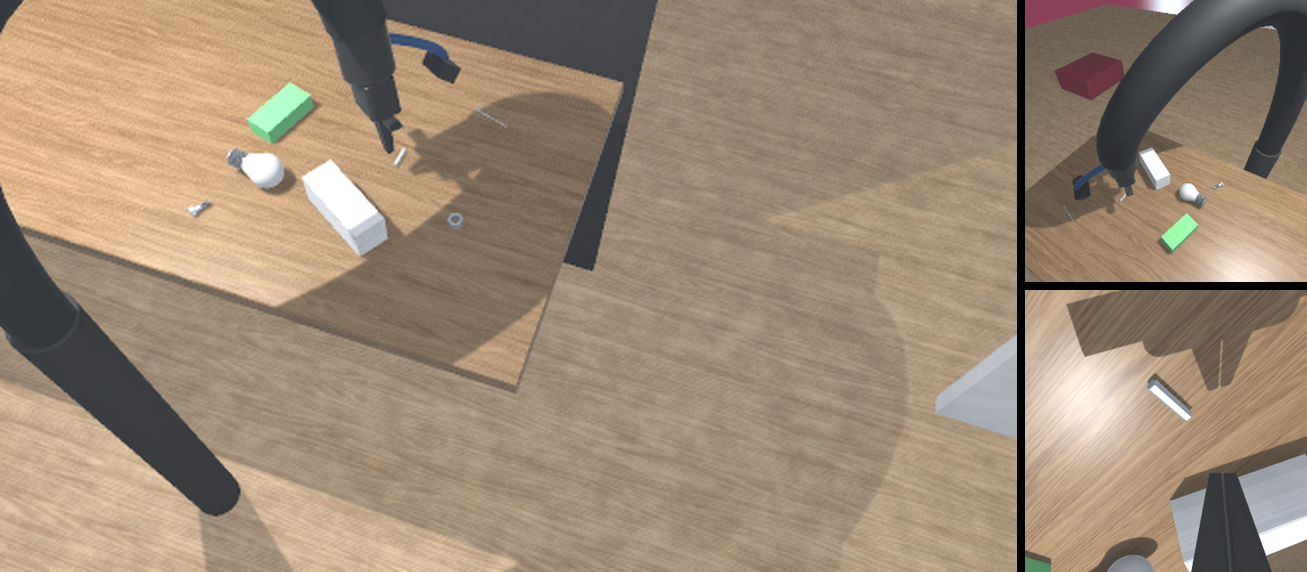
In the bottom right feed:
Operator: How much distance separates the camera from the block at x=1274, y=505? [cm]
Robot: 17.2 cm, roughly.
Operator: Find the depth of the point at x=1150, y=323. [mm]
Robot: 111 mm from the camera.
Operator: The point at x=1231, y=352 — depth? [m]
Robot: About 0.126 m.
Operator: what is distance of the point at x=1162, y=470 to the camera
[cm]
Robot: Somewhere near 17.6 cm.
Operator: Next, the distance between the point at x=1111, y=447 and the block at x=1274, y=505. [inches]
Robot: That's roughly 4.9 in.
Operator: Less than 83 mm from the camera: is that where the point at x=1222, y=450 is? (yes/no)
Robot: No.
